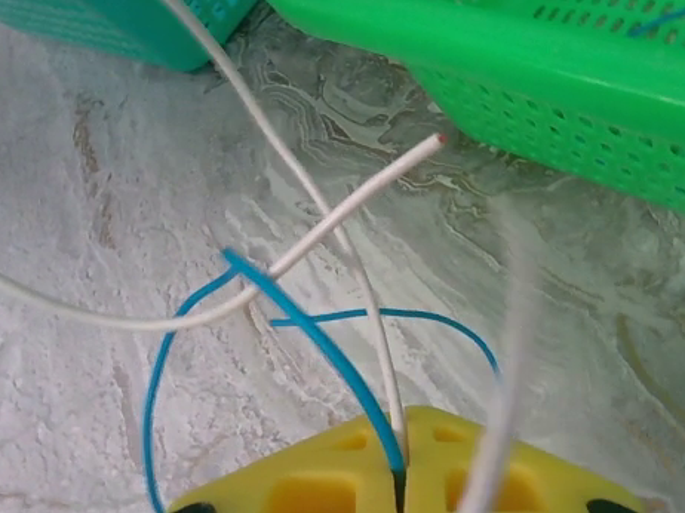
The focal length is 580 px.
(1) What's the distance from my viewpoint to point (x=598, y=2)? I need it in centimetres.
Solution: 21 cm
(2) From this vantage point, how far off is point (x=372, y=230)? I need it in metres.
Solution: 0.21 m
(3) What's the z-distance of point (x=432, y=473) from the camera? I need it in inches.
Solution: 3 in
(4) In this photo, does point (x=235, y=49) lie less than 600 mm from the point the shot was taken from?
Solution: Yes
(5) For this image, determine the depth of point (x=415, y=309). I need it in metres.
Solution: 0.19 m
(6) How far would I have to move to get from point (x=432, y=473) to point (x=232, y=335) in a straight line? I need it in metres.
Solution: 0.15 m
